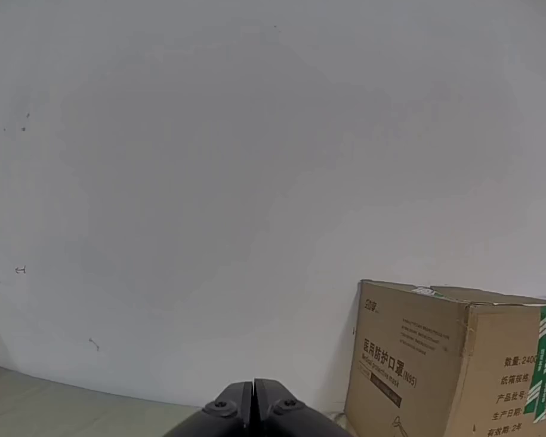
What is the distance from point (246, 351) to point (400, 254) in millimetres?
659

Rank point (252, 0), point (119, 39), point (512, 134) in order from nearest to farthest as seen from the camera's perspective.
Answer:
point (119, 39), point (252, 0), point (512, 134)

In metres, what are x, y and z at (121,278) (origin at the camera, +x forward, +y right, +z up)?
(1.078, -0.521, -0.203)

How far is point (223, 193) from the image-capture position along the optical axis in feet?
3.763

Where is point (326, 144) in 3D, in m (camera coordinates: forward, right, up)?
(1.205, 0.195, 0.270)

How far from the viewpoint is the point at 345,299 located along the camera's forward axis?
1.162m

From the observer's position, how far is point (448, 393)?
56.7 centimetres

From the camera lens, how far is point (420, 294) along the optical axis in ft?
2.512

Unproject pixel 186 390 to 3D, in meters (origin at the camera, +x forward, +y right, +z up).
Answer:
(1.062, -0.301, -0.602)

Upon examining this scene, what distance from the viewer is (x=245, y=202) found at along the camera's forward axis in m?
1.153

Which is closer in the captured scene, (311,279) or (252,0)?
(311,279)

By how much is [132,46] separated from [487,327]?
57.05 inches

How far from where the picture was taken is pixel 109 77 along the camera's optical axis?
1.139 meters

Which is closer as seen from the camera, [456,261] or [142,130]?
[142,130]

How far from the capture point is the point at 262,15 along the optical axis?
123.1cm

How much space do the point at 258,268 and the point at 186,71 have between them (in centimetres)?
77.3

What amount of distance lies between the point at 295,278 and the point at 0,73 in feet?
4.998

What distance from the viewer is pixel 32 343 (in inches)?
39.61

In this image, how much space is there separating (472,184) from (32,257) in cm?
175.6

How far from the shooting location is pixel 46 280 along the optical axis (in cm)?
104.2

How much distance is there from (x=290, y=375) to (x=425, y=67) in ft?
4.450

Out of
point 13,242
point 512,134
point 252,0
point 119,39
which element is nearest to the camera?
point 13,242
